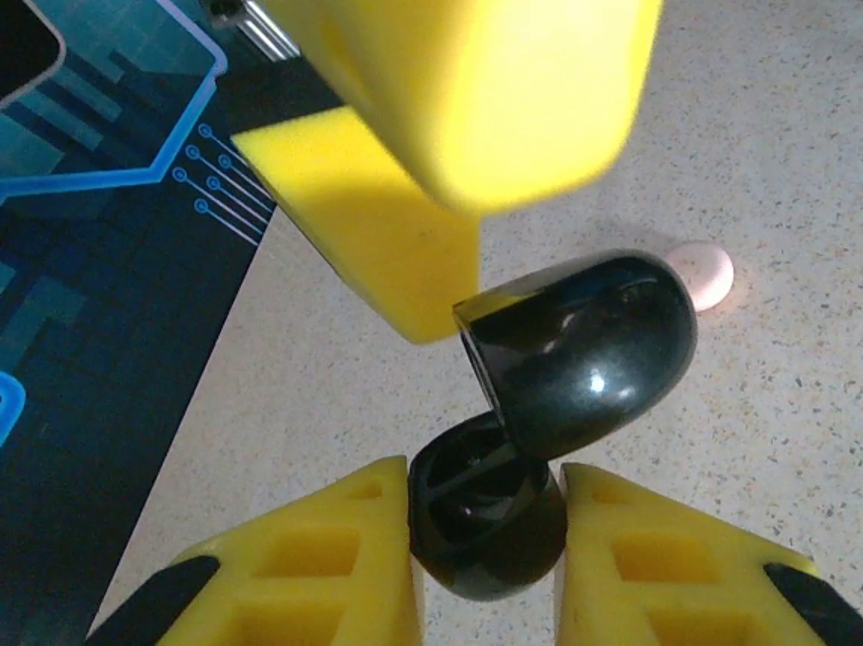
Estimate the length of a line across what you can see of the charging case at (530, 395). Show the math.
Real size ≈ 4.7 cm
Opposite edges: (419, 559), (630, 251)
Apparent size = √((630 - 419)² + (559 - 251)²) = 373 px
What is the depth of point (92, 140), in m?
0.62
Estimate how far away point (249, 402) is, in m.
0.59
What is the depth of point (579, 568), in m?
0.06
